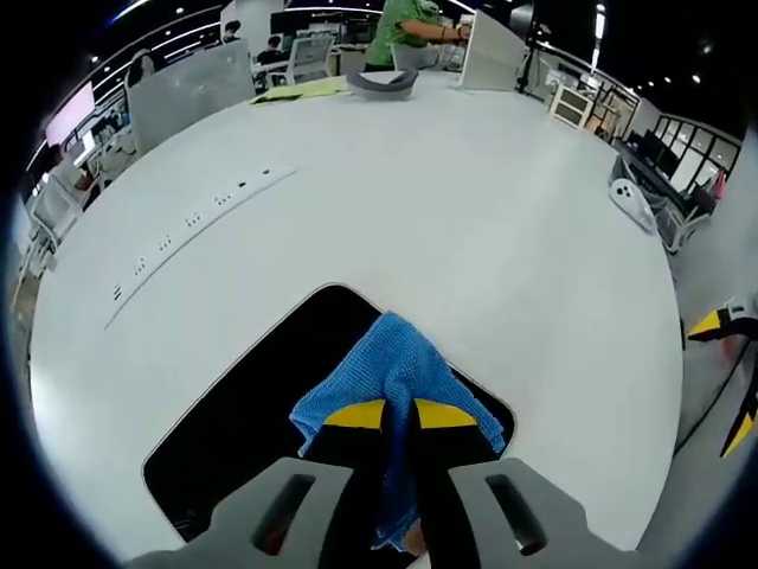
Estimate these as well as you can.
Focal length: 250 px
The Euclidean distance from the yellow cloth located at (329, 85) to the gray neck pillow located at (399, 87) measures 26.4 centimetres.
